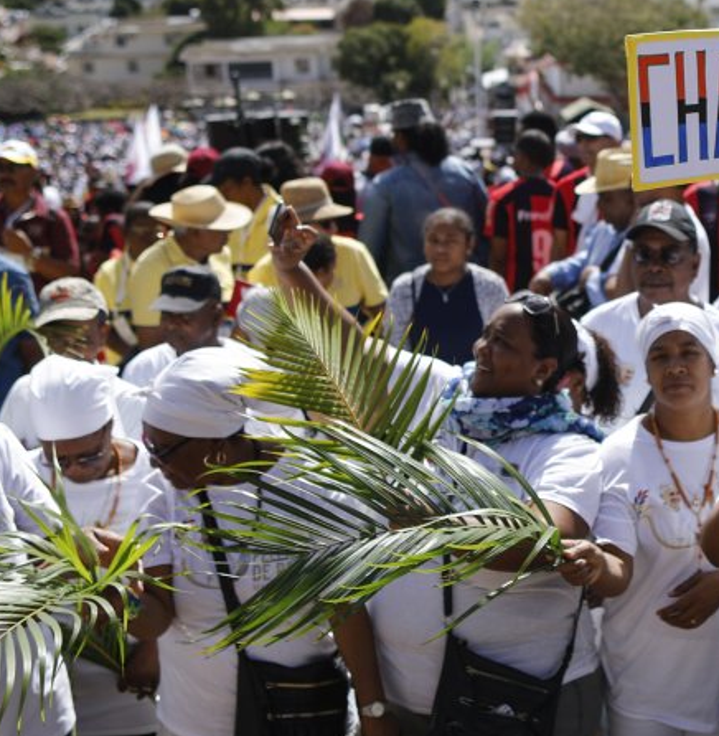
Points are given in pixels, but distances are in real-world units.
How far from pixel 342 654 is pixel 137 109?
258ft

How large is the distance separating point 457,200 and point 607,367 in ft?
9.12

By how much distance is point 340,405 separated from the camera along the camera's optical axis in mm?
2799

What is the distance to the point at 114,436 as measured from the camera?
3335 mm

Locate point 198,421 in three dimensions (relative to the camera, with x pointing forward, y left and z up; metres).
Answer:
(2.74, 0.37, -0.12)

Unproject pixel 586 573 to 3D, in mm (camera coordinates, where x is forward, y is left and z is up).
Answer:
(2468, -466, -421)

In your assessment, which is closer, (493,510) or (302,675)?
(493,510)

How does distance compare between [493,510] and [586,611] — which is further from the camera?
[586,611]

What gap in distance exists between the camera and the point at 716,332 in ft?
10.3

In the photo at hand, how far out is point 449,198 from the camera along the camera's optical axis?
5.93 m

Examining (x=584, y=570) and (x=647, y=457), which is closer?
(x=584, y=570)

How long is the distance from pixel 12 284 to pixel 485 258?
2941 mm

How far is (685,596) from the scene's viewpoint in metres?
2.76

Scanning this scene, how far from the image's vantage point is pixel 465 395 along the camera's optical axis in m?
2.84

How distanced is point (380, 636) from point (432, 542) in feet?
2.25

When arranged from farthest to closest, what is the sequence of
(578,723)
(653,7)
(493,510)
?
(653,7), (578,723), (493,510)

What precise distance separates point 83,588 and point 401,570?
69cm

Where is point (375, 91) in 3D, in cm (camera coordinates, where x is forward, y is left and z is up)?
(7225, -95, 1678)

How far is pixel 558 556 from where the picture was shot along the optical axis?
2384 millimetres

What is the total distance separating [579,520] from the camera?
2598 mm

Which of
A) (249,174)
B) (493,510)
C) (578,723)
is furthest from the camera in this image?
(249,174)

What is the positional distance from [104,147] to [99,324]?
5142cm

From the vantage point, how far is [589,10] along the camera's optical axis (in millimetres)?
61875
